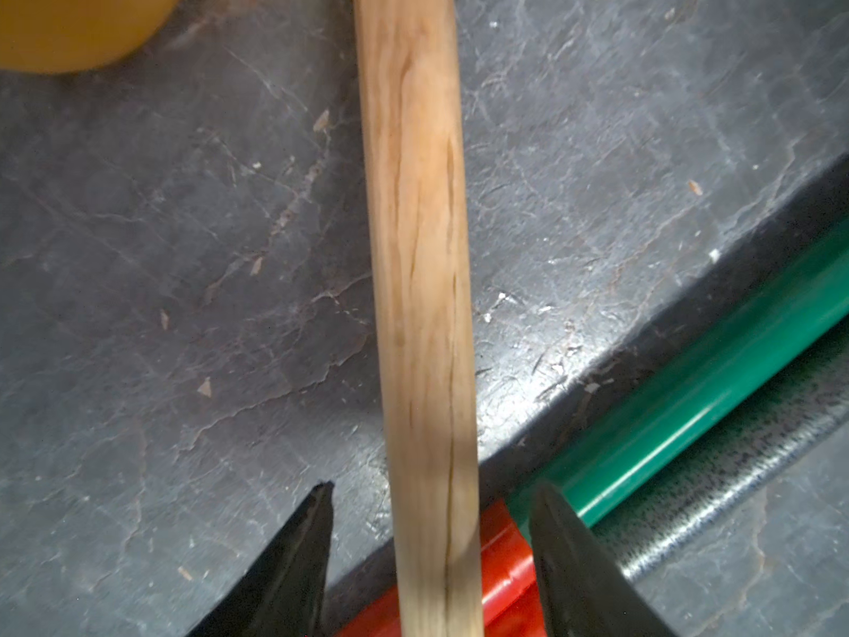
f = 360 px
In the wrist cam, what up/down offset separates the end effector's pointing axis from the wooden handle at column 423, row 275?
Up: 57 mm.

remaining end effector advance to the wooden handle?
17 mm.

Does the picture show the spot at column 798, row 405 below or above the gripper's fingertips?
Above.

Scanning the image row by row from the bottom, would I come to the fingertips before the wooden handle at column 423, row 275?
Yes.

